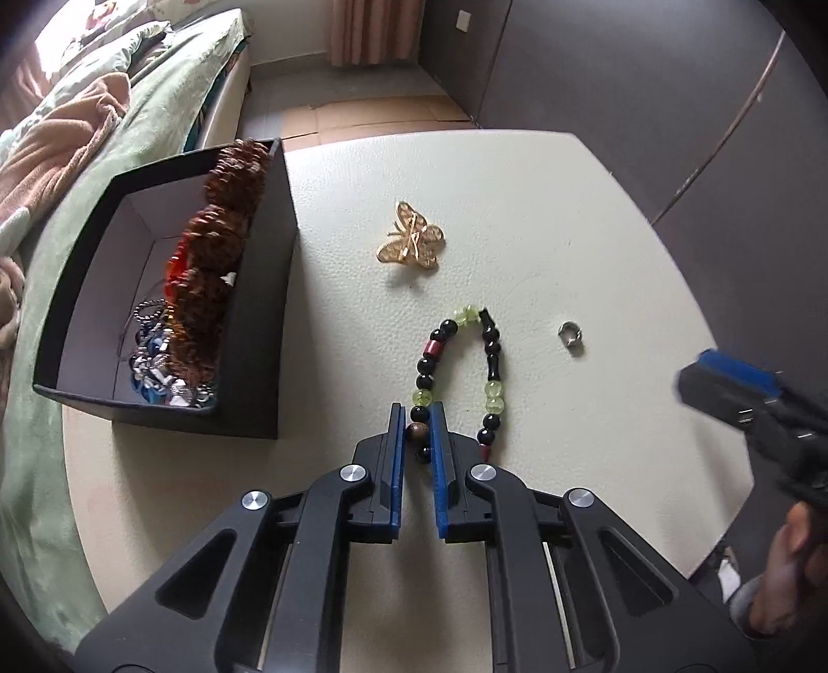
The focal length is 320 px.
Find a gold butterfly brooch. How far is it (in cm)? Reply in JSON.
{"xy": [411, 242], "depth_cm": 16.0}
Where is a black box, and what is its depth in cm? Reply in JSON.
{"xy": [259, 290], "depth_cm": 10.4}
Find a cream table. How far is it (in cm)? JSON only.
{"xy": [543, 218], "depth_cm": 18.7}
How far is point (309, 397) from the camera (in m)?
0.129
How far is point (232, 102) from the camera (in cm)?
66.8
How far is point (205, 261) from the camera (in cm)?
7.4
